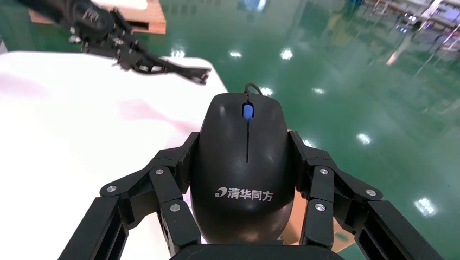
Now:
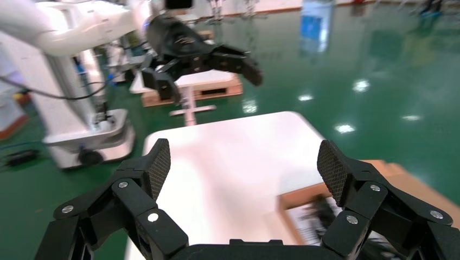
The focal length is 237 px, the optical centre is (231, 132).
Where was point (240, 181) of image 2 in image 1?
[123, 130]
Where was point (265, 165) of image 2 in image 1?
[160, 115]
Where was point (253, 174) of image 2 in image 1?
[141, 123]
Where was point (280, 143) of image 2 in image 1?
[184, 92]
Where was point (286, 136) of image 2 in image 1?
[194, 85]
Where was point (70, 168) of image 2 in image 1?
out of view
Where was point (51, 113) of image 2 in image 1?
out of view
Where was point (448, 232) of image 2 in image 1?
on the gripper
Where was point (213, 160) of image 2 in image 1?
[92, 100]
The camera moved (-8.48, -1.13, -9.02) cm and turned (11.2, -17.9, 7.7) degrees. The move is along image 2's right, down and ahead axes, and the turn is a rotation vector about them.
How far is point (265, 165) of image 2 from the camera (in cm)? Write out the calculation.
In image 1: (160, 115)
Lens distortion: small
With the camera's turn undone = (160, 115) rotated by (-11.2, 17.9, -7.7) degrees = (237, 166)
Shift in x = 237 - 265 = -28 px
Pixels from centre = 237 - 231 = 6 px
Depth = (focal length * move right - pixels from centre * move ahead) / shift = (237 * (-8.48) - 6 * (-9.02)) / (-28) = (-2009.76 - (-54.12)) / (-28) = -1955.64 / (-28) = 69.8 cm
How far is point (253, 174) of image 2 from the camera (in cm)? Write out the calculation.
In image 1: (141, 123)
Lens distortion: small
With the camera's turn undone = (141, 123) rotated by (-11.2, 17.9, -7.7) degrees = (221, 176)
Shift in x = 221 - 253 = -32 px
Pixels from centre = 221 - 231 = -10 px
Depth = (focal length * move right - pixels from centre * move ahead) / shift = (237 * (-8.48) - (-10) * (-9.02)) / (-32) = (-2009.76 - 90.2) / (-32) = -2099.96 / (-32) = 65.6 cm
